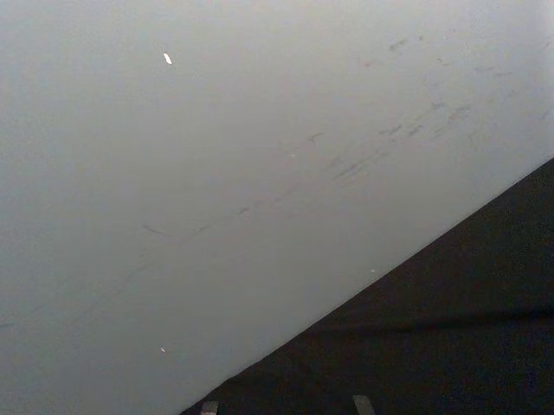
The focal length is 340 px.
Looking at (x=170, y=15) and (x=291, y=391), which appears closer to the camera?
(x=291, y=391)

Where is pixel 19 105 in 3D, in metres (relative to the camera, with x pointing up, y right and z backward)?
(0.085, -0.229, -0.298)

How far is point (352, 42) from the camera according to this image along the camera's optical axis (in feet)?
1.325

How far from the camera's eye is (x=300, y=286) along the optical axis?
41.3cm

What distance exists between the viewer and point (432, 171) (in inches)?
18.29

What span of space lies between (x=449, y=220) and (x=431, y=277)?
0.107 metres

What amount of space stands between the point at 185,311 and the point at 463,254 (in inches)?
11.34

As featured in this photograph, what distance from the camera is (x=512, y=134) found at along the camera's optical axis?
483 mm

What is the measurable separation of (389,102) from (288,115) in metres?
0.138

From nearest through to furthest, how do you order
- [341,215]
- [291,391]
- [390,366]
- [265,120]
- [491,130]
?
[390,366]
[291,391]
[265,120]
[341,215]
[491,130]

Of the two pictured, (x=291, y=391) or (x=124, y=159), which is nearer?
(x=291, y=391)

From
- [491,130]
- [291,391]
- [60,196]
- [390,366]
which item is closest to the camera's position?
[390,366]

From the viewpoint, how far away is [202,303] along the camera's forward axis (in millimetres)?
374

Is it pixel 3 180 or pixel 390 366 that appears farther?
pixel 3 180

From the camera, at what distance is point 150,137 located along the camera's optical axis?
13.30 inches

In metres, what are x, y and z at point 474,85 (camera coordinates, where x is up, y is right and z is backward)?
(0.165, 0.276, -0.475)

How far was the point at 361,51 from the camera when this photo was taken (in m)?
0.409

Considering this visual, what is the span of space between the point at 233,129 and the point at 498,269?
0.923ft

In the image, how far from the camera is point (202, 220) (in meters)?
0.365

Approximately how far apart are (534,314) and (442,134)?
28.4cm

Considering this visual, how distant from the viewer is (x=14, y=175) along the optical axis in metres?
0.302

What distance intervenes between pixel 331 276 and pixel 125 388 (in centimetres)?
25.8

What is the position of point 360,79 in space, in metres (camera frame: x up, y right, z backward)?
(0.149, 0.100, -0.413)
